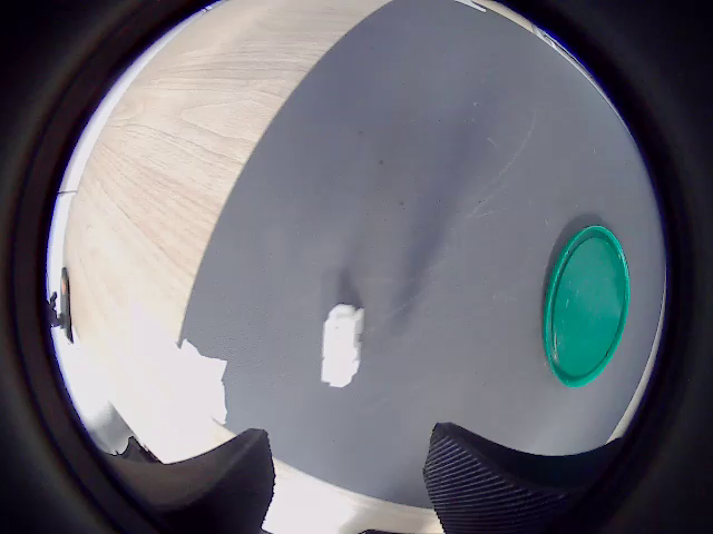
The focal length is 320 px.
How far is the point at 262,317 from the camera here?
13.2 cm

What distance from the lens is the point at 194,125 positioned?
13.2cm

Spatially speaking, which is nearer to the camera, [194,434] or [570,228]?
[570,228]

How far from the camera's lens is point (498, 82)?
0.114 m

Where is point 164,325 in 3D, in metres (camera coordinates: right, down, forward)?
(-0.110, 0.028, 0.139)

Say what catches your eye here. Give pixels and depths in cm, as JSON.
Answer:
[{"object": "terminal", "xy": [342, 346], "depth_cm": 12.5}]

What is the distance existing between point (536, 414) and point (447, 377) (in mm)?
65

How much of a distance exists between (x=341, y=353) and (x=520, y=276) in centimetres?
8.4

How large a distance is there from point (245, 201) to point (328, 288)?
0.054m

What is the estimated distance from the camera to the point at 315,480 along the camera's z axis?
13.5 cm

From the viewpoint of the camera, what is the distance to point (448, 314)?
0.124 meters

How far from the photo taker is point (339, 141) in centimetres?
12.5

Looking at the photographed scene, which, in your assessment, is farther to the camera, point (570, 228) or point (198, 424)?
point (198, 424)

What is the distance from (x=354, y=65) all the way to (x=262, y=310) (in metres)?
0.130

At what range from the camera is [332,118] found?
124 mm

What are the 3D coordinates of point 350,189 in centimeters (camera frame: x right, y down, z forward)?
(-0.4, -3.5, 12.5)

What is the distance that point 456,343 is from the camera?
4.89 inches
